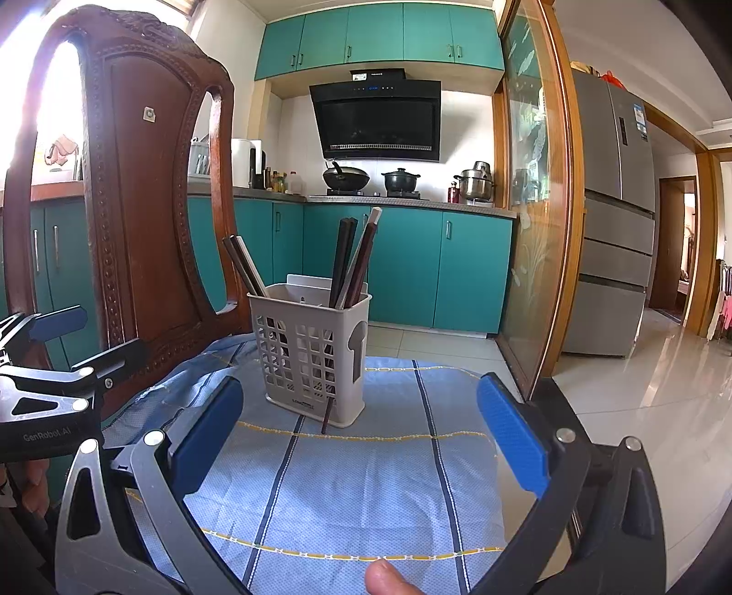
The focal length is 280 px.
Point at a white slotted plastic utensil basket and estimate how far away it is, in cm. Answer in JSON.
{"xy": [311, 346], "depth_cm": 30.4}
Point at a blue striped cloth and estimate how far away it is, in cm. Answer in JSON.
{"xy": [298, 509], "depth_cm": 19.6}
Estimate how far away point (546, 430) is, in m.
0.066
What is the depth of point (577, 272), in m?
1.017
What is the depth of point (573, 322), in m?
1.280
